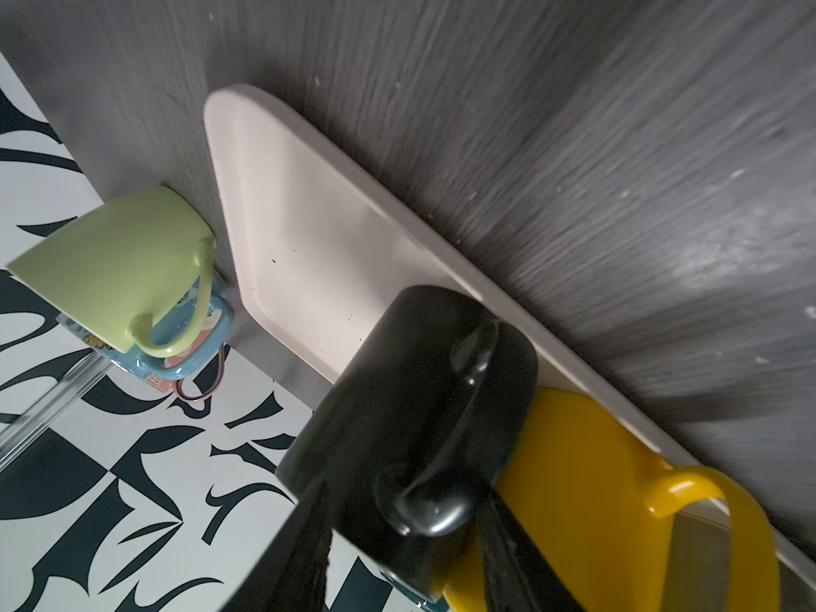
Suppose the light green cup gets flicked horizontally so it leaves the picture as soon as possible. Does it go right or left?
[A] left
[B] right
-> A
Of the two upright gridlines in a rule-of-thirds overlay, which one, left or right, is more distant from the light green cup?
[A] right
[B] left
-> A
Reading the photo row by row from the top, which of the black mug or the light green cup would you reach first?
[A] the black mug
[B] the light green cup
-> B
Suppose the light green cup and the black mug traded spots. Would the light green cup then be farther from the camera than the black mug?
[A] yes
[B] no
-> B
